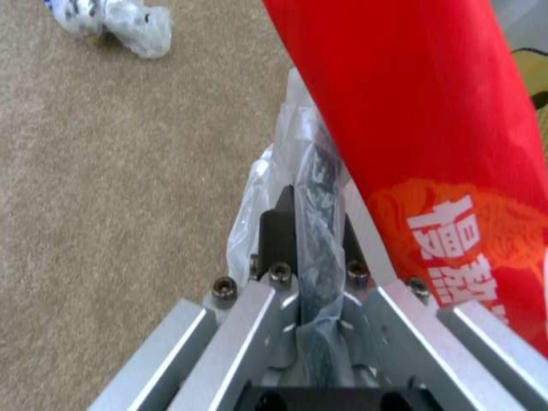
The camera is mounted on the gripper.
**Question:** Does the surface at (36, 183) lie beyond 70 cm of the camera? Write 1 for yes and 0 for no.
**Answer:** 0

**Question:** Can you tell how far the surface at (60, 248) is from the camera (centimeters)? Number only.
**Answer:** 32.5

**Question:** Distance of the surface at (95, 105) from the lens (centimeters)? Number only.
**Answer:** 38.3

**Question:** Depth estimate for the surface at (76, 173), please. Use centimeters. Number only.
**Answer:** 35.3

**Question:** How far is the surface at (84, 89) from me, looking through this camera (centimeters)? Number only.
**Answer:** 38.7

